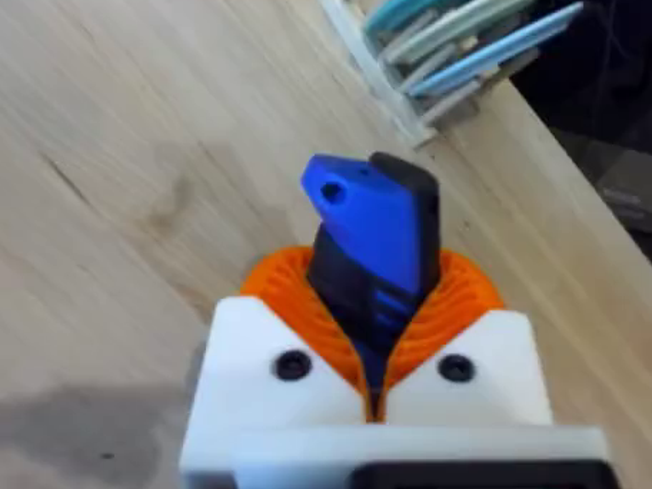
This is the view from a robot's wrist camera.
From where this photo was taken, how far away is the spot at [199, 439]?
Approx. 11.8 cm.
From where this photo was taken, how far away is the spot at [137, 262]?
Approx. 26.7 cm.
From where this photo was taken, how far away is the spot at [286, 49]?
Approx. 34.6 cm.
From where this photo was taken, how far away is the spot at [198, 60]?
Approx. 31.5 cm.
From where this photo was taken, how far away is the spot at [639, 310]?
Approx. 43.5 cm.
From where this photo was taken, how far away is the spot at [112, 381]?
Approx. 24.8 cm.
